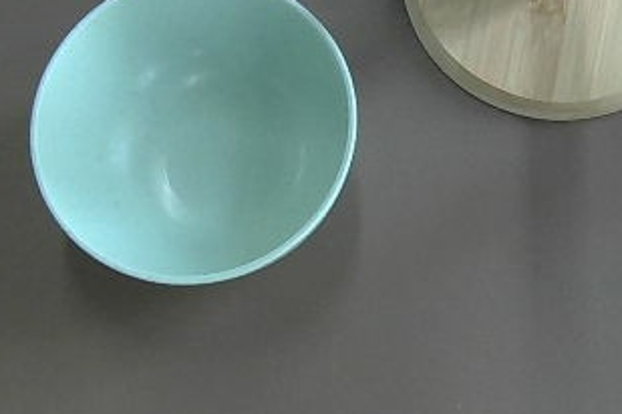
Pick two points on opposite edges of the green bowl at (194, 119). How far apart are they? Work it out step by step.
Physical size ≈ 13.4 cm
Edge pixels: (31, 127), (355, 127)
Size in the image = 355 − 31 = 324 px
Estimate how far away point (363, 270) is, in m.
0.43
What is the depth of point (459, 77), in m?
0.44
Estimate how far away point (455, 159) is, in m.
0.43
